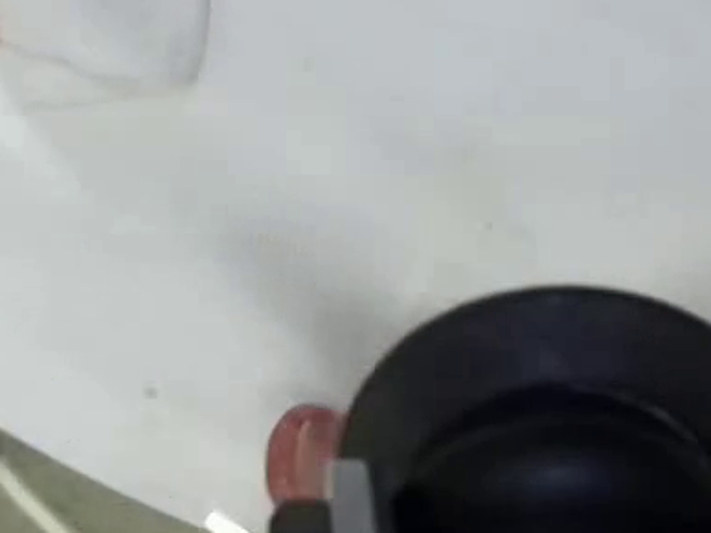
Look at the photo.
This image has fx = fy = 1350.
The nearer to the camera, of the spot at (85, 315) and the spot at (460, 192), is the spot at (460, 192).
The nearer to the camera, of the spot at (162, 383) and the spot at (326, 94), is the spot at (326, 94).
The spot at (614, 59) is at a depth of 40.0 centimeters.
